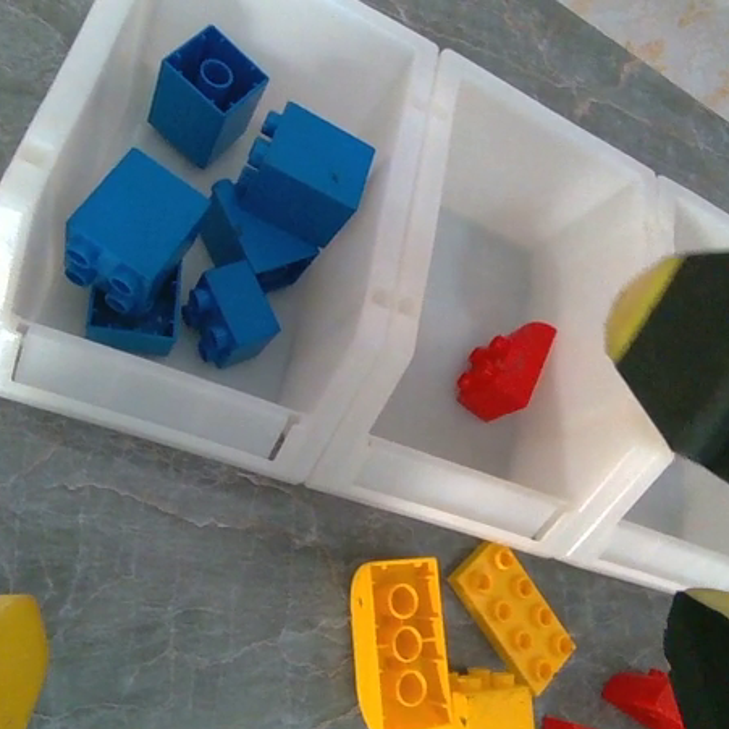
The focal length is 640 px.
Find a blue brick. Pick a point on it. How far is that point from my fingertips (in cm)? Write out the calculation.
Where the fingertips would meet: at (351, 624), depth ≈ 9.4 cm
Blue brick: at (133, 230), depth ≈ 20.6 cm
Forward = object depth - fingertip depth = 20.6 - 9.4 = 11.2 cm
Right of the fingertips ≈ -6.9 cm
Down from the fingertips ≈ -8.6 cm
Total distance = √(forward² + right² + down²) = √(11.2² + (-6.9)² + (-8.6)²) = 15.7 cm
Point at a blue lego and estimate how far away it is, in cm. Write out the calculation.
Location: (209, 92)
Edge pixels: (163, 136), (244, 55)
Apparent size = √((244 - 163)² + (136 - 55)²) = 115 px
Physical size ≈ 4.8 cm
Distance from the camera = focal length · physical size / apparent size = 640 · 4.8 / 115 = 26.7 cm
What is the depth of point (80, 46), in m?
0.19
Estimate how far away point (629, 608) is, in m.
0.32
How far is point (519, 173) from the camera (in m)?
0.30
